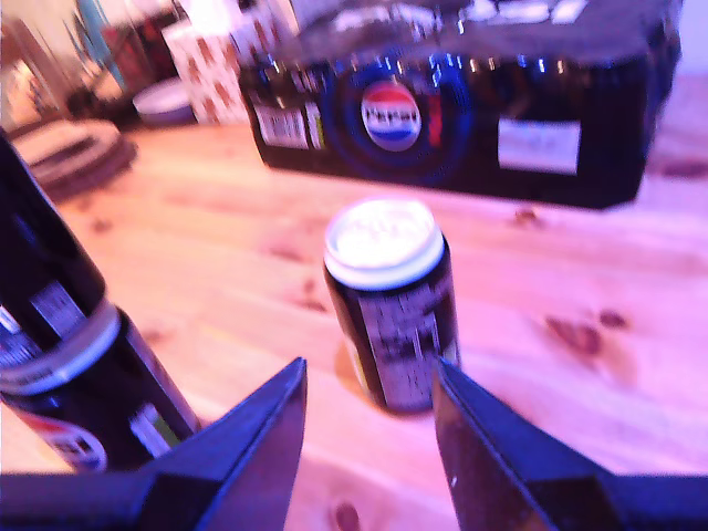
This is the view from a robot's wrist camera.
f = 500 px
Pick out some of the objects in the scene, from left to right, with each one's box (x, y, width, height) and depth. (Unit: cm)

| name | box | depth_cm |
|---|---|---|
| black soda can | [0, 303, 199, 169] | 23.6 |
| black soda can | [0, 135, 105, 236] | 20.8 |
| round wooden board | [13, 121, 123, 80] | 62.9 |
| white bowl | [133, 77, 62, 48] | 76.3 |
| white patterned box | [163, 7, 127, 117] | 66.4 |
| black Pepsi multipack | [240, 0, 441, 208] | 36.8 |
| black soda can | [324, 198, 135, 215] | 22.5 |

